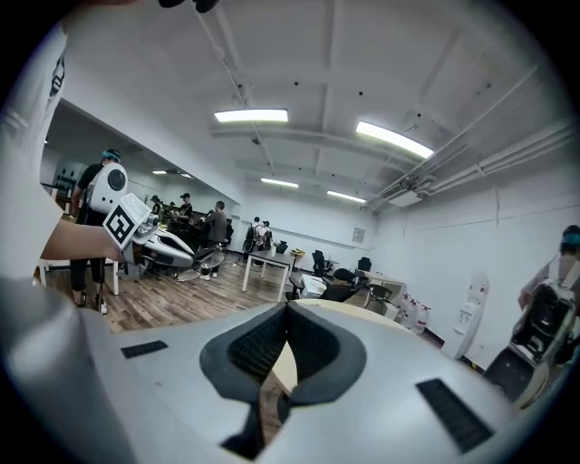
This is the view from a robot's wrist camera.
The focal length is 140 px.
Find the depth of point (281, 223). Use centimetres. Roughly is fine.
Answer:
533 centimetres
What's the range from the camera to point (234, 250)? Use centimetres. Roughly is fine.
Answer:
544 centimetres
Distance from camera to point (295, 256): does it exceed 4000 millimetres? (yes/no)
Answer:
Yes
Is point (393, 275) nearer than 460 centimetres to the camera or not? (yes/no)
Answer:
Yes
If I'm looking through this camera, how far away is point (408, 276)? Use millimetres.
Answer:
2631 millimetres
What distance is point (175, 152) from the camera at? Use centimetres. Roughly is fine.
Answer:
208 centimetres
